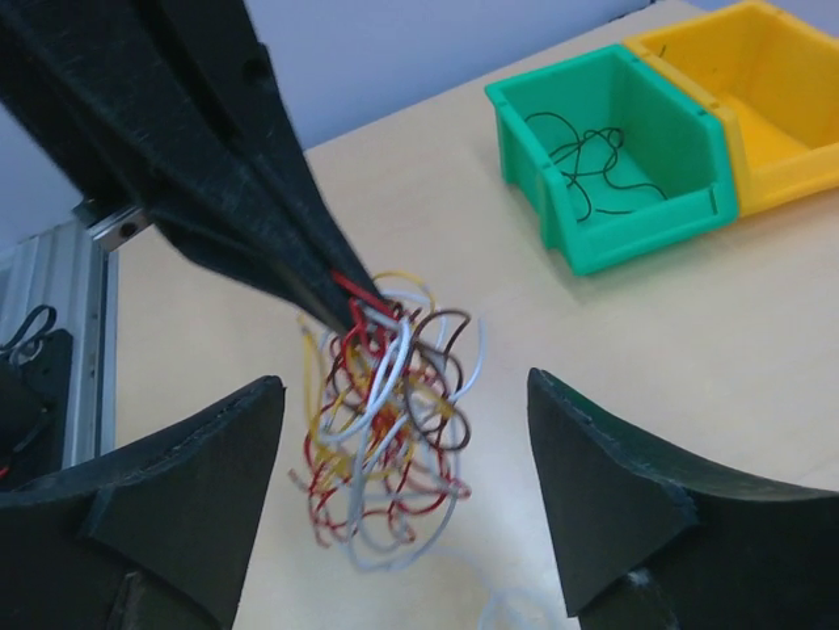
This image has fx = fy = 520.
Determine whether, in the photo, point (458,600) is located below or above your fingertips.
Below.

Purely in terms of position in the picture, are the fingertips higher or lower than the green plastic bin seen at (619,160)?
Lower.

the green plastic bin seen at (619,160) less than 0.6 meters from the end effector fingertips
Yes.

